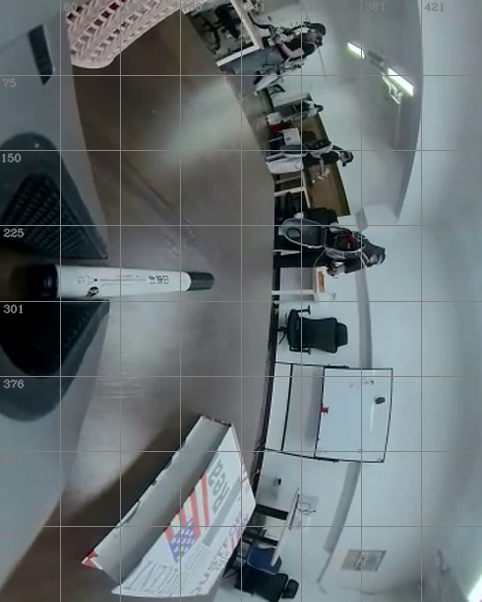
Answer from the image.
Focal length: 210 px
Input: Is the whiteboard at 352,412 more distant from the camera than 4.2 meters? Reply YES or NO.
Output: NO
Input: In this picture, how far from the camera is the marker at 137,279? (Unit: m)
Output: The camera is 0.12 meters from the marker at 137,279.
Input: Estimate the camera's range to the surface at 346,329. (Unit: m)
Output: I'd estimate 2.86 meters.
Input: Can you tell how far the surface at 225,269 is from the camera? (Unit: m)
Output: Roughly 0.25 meters from the viewpoint.
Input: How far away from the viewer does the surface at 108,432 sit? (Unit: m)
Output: 0.10 meters or so.
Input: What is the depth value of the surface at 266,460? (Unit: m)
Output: The camera is 2.72 meters from the surface at 266,460.
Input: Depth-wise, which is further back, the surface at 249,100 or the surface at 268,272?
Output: The surface at 249,100 is the farther one.
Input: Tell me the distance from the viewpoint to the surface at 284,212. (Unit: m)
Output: I'd say 3.22 meters.
